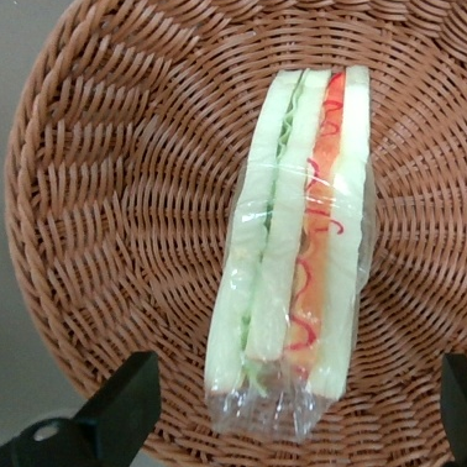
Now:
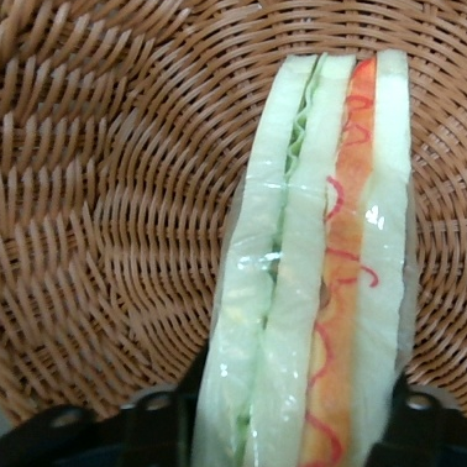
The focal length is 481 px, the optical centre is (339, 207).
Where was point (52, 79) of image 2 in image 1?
[94, 93]
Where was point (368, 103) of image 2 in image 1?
[339, 105]
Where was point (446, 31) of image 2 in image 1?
[399, 50]
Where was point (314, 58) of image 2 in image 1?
[299, 73]
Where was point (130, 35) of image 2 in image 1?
[153, 57]
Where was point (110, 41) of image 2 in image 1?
[138, 62]
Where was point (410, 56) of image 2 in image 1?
[372, 69]
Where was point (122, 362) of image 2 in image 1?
[146, 323]
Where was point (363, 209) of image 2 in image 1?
[332, 180]
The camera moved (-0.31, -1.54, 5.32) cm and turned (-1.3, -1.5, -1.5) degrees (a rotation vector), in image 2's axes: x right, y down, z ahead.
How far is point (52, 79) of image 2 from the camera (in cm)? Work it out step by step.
Same point in image 1: (94, 93)
Lens distortion: small
Corrected for the turn = (94, 93) rotated by (1.3, 1.5, 1.5) degrees = (111, 77)
Disparity in x = 111 - 52 = 59 px
Pixels from centre = 111 - 339 = -228 px
Depth = (focal length * move right - pixels from centre * move ahead) / disparity = (481 * (-0.31) - (-228) * 5.32) / 59 = (-149.11 - (-1212.96)) / 59 = 1063.85 / 59 = 18.0 cm
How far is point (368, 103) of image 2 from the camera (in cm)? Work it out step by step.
Same point in image 1: (339, 105)
Lens distortion: small
Corrected for the turn = (339, 105) rotated by (1.3, 1.5, 1.5) degrees = (354, 94)
Disparity in x = 354 - 368 = -14 px
Pixels from centre = 354 - 339 = 15 px
Depth = (focal length * move right - pixels from centre * move ahead) / disparity = (481 * (-0.31) - 15 * 5.32) / (-14) = (-149.11 - 79.8) / (-14) = -228.91 / (-14) = 16.4 cm
